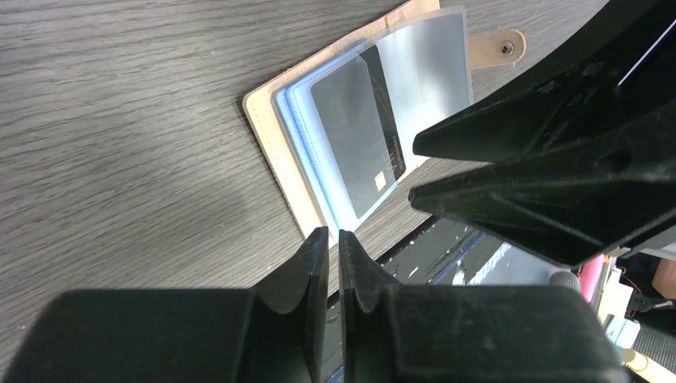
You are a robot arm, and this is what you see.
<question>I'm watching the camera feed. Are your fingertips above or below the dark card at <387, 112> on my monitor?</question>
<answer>Below.</answer>
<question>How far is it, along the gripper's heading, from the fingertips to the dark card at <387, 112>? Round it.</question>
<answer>Approx. 9 cm.</answer>
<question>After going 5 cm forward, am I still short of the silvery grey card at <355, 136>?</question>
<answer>Yes.</answer>
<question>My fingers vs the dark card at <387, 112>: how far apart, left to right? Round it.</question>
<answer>3 cm right.</answer>
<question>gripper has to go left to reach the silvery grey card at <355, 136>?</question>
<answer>No.</answer>
